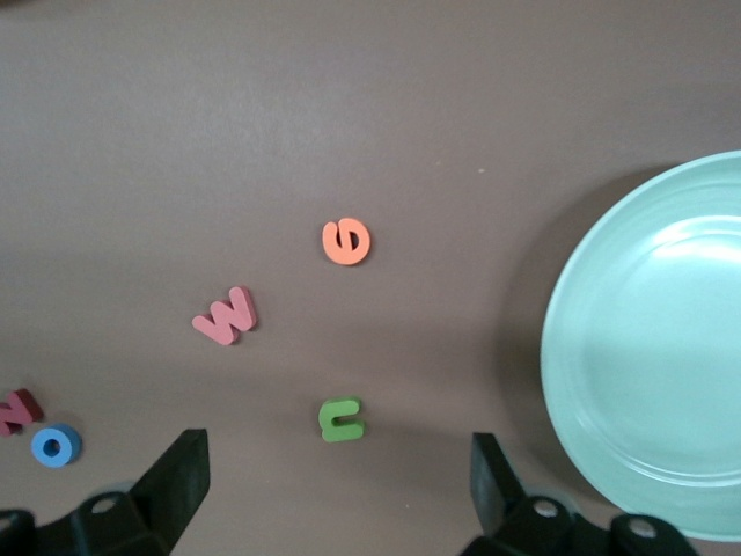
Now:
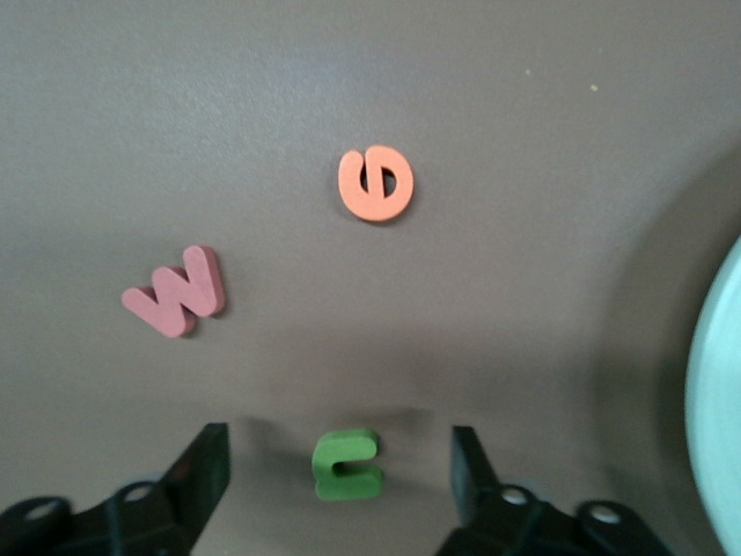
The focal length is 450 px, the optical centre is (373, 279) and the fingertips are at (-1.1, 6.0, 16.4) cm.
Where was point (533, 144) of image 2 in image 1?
[445, 208]
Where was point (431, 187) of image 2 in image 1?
[381, 240]
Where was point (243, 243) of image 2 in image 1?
[265, 282]
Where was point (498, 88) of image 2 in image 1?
[420, 175]
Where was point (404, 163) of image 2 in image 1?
[363, 228]
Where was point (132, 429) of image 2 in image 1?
[202, 405]
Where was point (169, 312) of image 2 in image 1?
[222, 329]
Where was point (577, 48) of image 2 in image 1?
[468, 146]
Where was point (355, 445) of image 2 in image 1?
[345, 406]
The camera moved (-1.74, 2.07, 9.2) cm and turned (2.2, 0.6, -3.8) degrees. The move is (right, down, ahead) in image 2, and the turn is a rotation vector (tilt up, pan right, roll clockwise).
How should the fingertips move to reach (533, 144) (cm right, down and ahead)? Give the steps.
Match in image 1: (445, 208)
Lens distortion: small
Without the rotation = (445, 208) rotated by (-2.2, -0.6, 3.8) degrees = (444, 230)
Disparity in x = 444 - 533 = -89 px
Pixels from centre = 444 - 373 = 71 px
Depth = (focal length * move right - pixels from centre * move ahead) / disparity = (450 * (-1.74) - 71 * 9.2) / (-89) = (-783 - 653.2) / (-89) = -1436.2 / (-89) = 16.1 cm
Right of the camera = (x - centre x) * depth / focal length = (533 - 373) * 16.1 / 450 = 5.7 cm
Down from the camera = (y - centre y) * depth / focal length = (144 - 279) * 16.1 / 450 = -4.8 cm
Offset = (right, down, depth) - fingertips = (5.7, -4.8, 16.1) - (-1.1, 6.0, 16.4) = (6.8, -10.8, -0.3) cm
Would closing now pinch that exact spot? no
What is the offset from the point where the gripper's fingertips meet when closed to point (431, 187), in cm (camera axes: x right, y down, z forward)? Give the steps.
Match in image 1: (381, 240)
Lens distortion: small
Without the rotation = (381, 240) rotated by (-2.2, -0.6, 3.8) degrees = (378, 258)
Disparity in y = 258 - 187 = 71 px
Pixels from centre = 258 - 279 = -21 px
Depth = (focal length * move down - pixels from centre * move ahead) / disparity = (450 * 2.07 - (-21) * 9.2) / 71 = (931.5 - (-193.2)) / 71 = 1124.7 / 71 = 15.8 cm
Right of the camera = (x - centre x) * depth / focal length = (431 - 373) * 15.8 / 450 = 2.0 cm
Down from the camera = (y - centre y) * depth / focal length = (187 - 279) * 15.8 / 450 = -3.2 cm
Offset = (right, down, depth) - fingertips = (2.0, -3.2, 15.8) - (-1.1, 6.0, 16.4) = (3.1, -9.2, -0.6) cm
Would closing now pinch that exact spot? no
